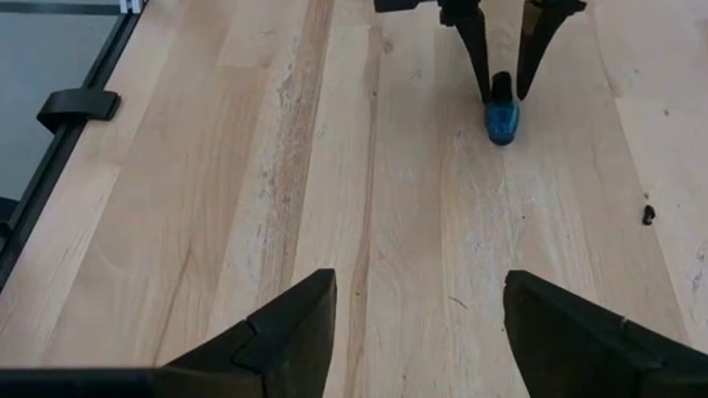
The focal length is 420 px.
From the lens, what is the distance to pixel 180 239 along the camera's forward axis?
0.287 metres

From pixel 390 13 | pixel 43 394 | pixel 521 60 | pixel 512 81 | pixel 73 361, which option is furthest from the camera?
pixel 390 13

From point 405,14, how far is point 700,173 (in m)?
0.275

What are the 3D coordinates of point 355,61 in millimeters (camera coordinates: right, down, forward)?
(2, -119, 366)

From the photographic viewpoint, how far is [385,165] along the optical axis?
0.307 m

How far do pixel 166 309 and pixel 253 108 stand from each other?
0.551 feet

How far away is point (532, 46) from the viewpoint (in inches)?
11.44

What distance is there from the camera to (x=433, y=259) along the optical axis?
26.5cm

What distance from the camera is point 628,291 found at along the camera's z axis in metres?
0.244

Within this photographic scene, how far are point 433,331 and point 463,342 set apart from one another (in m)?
0.018

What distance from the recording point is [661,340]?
0.210 feet

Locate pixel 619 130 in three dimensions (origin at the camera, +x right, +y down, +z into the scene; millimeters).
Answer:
(202, -52, 308)

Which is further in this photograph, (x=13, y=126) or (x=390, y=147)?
(x=13, y=126)

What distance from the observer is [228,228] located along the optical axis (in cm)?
28.8

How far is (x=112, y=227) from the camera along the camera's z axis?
0.296m

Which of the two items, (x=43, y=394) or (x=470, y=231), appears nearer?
(x=43, y=394)

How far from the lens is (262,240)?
0.282m

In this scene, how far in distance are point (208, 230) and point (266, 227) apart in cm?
4.0

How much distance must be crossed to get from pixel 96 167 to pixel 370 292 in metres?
0.229

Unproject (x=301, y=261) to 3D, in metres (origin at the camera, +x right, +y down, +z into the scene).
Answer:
(-0.033, 0.040, 0.272)

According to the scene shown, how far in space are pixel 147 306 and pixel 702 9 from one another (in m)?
0.522

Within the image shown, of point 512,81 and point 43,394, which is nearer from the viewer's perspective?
point 43,394

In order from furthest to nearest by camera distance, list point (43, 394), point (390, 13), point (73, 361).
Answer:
1. point (390, 13)
2. point (73, 361)
3. point (43, 394)
